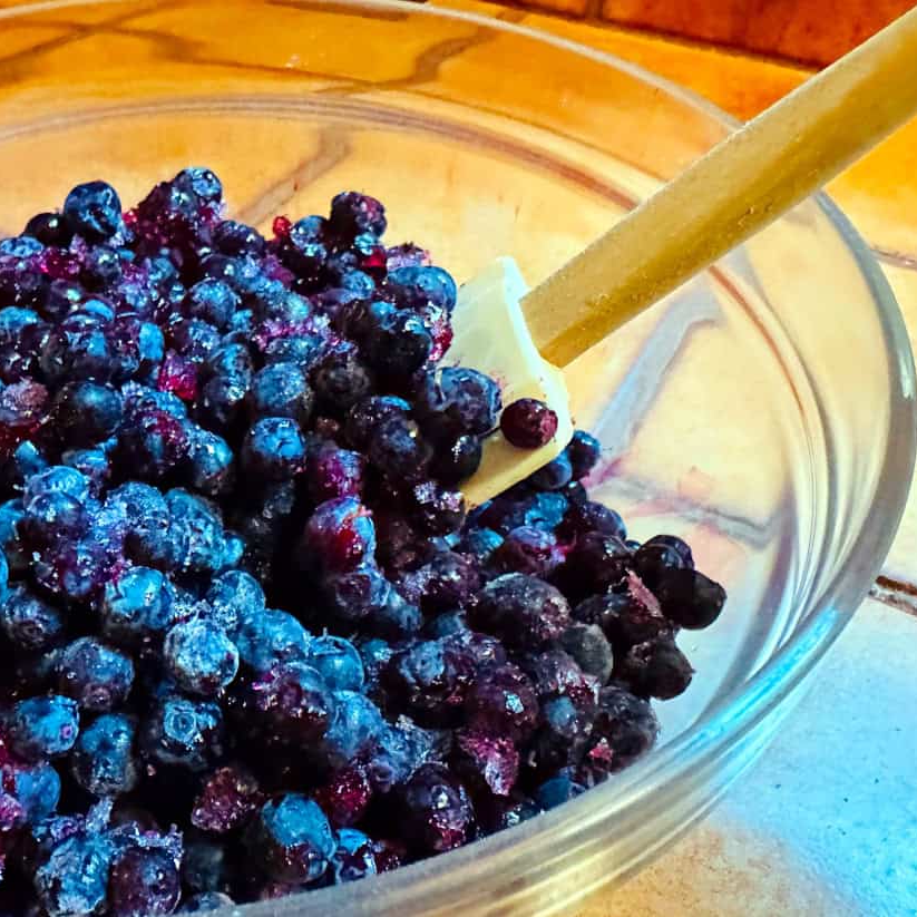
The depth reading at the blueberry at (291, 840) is 0.208 m.
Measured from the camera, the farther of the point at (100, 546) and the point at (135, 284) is the point at (135, 284).
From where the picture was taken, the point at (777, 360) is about 0.276 m away.
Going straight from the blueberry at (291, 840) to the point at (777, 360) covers 0.119 m.
